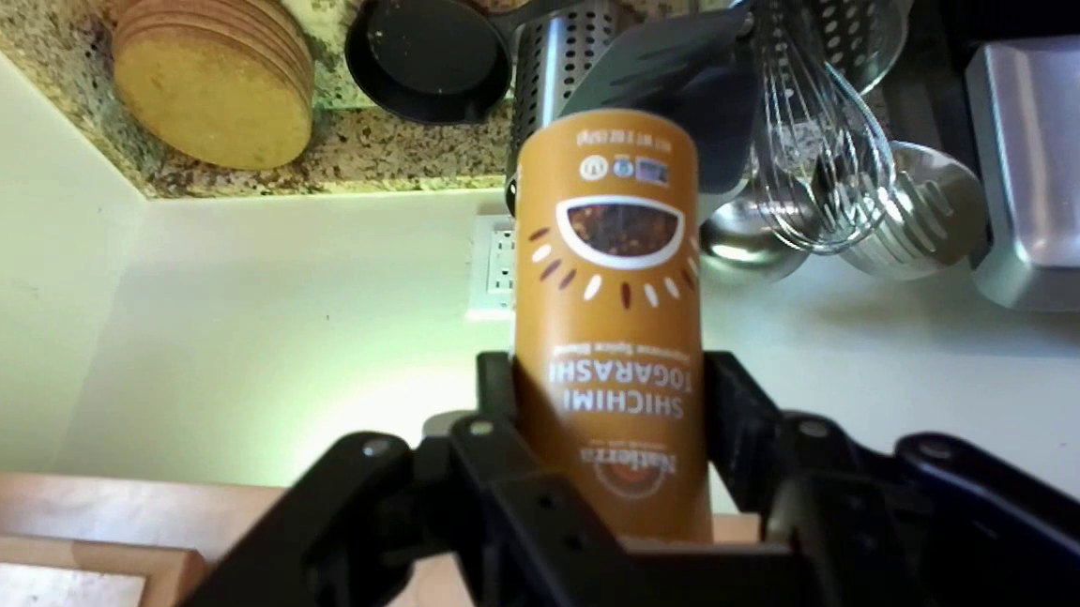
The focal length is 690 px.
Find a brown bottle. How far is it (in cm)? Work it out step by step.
Position in the image: (615, 252)
Endpoints: (515, 331), (699, 323)
Span in pixels = √((699 - 515)² + (331 - 323)²) = 184 px
Physical span ≈ 4.2 cm
Distance from the camera = focal length × physical span / span in pixels = 690 × 4.2 / 184 = 15.8 cm
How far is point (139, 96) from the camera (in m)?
0.65
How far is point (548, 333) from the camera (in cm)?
15.3
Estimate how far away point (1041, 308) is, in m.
0.45
